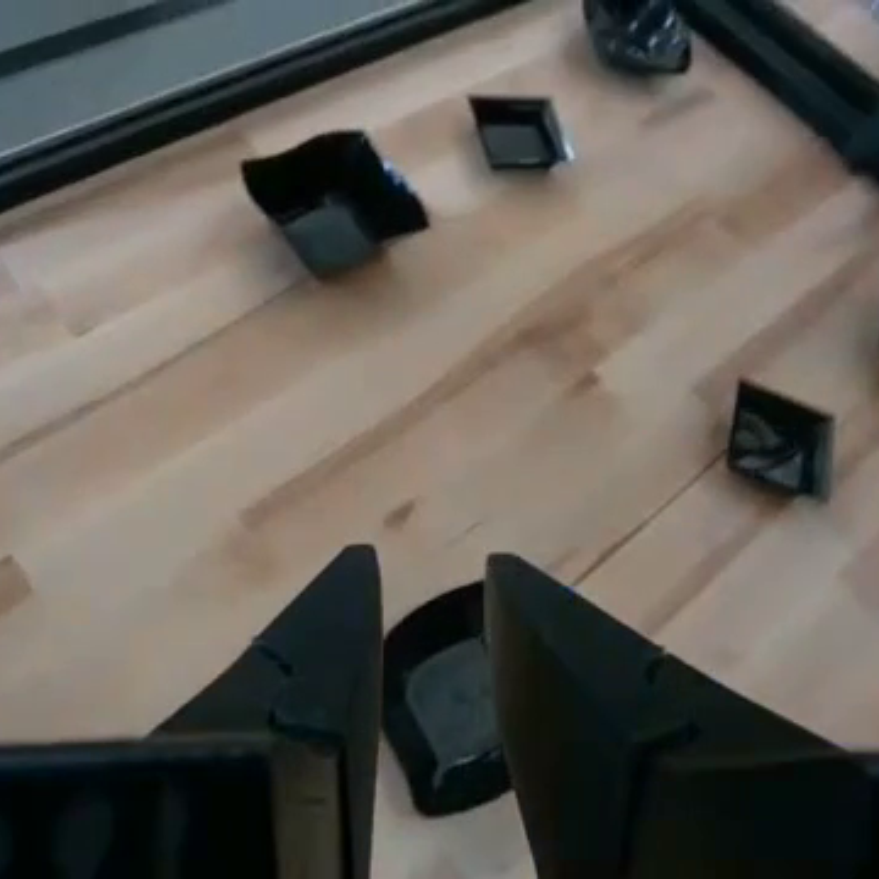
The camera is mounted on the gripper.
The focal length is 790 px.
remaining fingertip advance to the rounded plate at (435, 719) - 19.8 centimeters.
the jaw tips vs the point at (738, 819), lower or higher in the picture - Higher.
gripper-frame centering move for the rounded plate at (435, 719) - 1.9 centimeters to the right, 18.2 centimeters down.
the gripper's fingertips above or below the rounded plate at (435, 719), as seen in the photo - Above.
